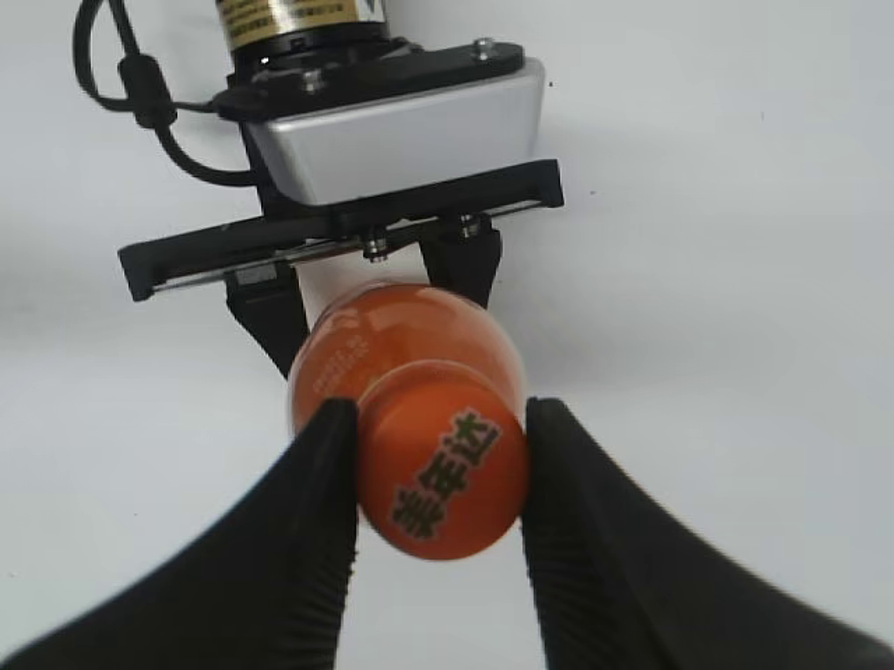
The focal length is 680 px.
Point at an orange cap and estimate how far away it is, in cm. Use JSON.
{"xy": [444, 461], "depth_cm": 10.5}
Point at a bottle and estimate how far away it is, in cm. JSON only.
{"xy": [429, 369], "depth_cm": 11.4}
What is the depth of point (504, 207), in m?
0.268
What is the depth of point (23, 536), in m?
0.324
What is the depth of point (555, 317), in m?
0.359
